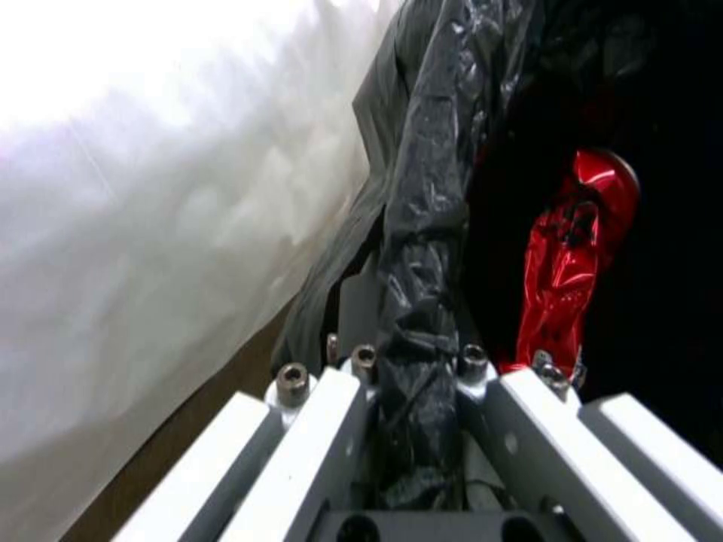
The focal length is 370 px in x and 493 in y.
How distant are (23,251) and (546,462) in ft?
0.644

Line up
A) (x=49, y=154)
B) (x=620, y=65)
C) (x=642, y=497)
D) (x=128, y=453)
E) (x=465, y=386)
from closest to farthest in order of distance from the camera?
(x=642, y=497)
(x=465, y=386)
(x=49, y=154)
(x=620, y=65)
(x=128, y=453)

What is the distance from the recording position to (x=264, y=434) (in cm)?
7.6

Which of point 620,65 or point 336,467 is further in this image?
point 620,65

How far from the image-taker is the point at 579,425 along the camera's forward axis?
0.068 metres

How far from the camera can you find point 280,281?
32.0 cm

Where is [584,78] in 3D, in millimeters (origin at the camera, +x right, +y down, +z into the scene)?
(115, -73, 186)

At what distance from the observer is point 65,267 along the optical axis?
166 mm

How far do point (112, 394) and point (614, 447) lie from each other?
242 mm

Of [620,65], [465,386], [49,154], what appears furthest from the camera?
[620,65]

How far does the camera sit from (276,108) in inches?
9.20

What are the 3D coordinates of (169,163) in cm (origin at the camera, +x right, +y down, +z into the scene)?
(-9.7, -4.0, 18.6)

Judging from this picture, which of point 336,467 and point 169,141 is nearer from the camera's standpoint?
point 336,467

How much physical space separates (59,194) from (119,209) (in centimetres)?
2.4

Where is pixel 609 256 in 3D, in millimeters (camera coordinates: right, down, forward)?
(149, -6, 218)

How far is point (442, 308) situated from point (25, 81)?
188 mm

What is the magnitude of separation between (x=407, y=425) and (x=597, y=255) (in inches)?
7.37

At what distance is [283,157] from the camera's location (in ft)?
0.840

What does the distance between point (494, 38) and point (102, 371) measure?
0.738 feet

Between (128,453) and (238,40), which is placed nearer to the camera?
(238,40)

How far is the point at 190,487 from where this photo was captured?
0.201ft

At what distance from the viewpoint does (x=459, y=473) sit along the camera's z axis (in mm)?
88

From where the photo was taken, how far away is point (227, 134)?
0.683ft
